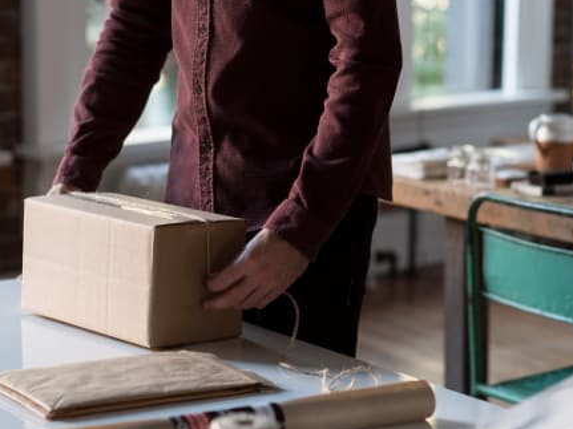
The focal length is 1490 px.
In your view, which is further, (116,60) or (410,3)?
(410,3)

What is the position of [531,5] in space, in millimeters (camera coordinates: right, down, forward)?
(1024, -875, 6232)

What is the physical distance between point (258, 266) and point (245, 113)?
0.32 metres

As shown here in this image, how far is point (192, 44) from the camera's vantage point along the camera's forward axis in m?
2.16

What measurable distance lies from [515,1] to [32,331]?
14.9 ft

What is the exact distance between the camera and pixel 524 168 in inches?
141

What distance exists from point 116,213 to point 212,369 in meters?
0.29

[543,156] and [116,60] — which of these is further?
[543,156]

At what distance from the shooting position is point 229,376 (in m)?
1.71

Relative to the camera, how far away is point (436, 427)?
1606 millimetres

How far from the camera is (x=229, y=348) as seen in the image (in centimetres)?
189

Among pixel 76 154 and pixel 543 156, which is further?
pixel 543 156

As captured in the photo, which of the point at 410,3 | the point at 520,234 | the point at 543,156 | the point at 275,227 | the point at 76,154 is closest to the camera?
the point at 275,227

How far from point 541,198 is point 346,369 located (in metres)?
1.52

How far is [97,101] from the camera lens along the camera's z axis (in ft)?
7.66

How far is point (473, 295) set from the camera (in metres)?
2.98

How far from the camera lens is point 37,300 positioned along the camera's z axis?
2.04 m

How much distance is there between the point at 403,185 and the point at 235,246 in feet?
5.12

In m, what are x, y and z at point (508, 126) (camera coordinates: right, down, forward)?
(0.93, -0.37, 6.23)

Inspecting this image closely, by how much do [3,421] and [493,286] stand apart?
1.53 m

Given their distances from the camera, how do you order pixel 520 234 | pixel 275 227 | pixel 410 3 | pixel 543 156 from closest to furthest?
pixel 275 227 → pixel 543 156 → pixel 520 234 → pixel 410 3

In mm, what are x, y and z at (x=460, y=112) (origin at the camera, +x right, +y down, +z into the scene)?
(702, -413, 6005)

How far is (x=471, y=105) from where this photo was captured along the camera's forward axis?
6.02 meters
